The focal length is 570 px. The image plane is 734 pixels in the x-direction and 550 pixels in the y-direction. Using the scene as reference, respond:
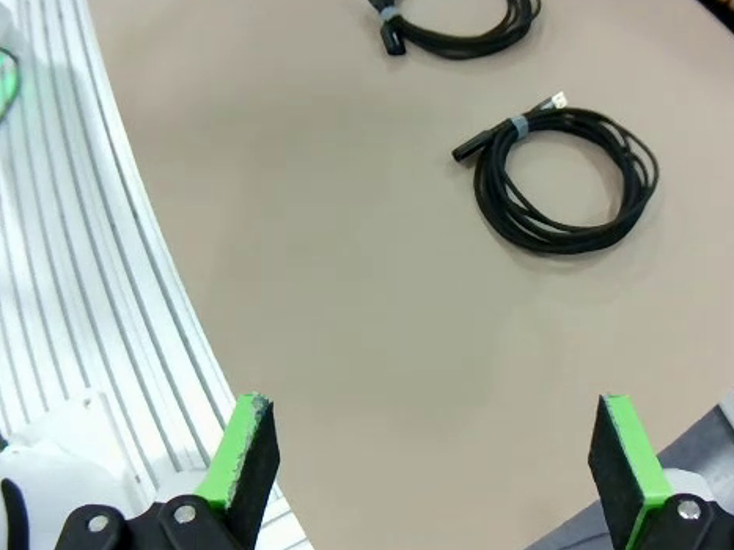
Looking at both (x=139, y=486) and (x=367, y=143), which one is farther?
(x=139, y=486)

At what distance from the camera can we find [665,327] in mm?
377

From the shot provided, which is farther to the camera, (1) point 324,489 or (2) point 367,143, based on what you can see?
(2) point 367,143

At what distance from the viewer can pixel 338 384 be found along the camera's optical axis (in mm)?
381

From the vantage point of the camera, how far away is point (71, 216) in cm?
62.1

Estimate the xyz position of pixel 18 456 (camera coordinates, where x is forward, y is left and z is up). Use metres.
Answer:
(0.400, 0.297, -0.151)

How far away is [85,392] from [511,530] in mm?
431

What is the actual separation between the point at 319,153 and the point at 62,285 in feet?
1.172

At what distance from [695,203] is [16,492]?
0.576 meters

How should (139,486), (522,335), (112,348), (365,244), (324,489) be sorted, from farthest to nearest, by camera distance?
(112,348) → (139,486) → (365,244) → (522,335) → (324,489)

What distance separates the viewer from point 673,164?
1.403ft

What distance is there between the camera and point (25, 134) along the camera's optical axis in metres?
0.682

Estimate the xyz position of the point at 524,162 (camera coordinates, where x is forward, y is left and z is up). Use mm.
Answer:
(436, -124, 90)

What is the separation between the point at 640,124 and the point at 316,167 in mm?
281

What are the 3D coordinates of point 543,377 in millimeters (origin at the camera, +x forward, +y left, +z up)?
(371, -119, -71)

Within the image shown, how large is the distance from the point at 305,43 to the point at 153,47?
16.1cm

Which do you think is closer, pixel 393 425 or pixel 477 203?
pixel 393 425

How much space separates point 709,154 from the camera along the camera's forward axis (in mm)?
430

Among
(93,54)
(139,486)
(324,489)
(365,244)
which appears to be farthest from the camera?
(93,54)

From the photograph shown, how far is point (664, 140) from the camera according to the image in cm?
43.7

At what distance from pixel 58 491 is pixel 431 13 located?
1.776ft

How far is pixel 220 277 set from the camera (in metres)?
0.416

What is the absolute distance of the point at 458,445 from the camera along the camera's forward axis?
35.9cm
